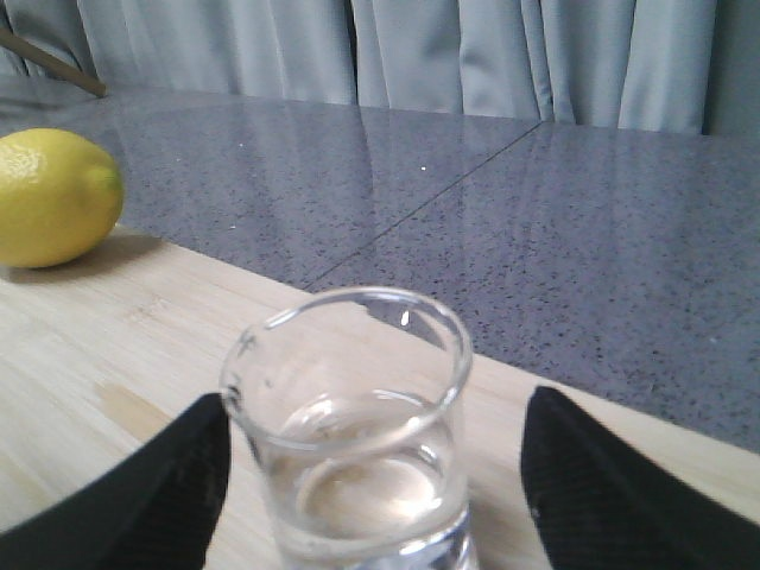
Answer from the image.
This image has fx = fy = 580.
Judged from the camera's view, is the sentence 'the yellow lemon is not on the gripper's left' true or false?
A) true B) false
B
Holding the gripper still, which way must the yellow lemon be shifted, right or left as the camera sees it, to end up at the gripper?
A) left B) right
B
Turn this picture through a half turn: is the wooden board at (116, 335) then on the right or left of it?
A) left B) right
B
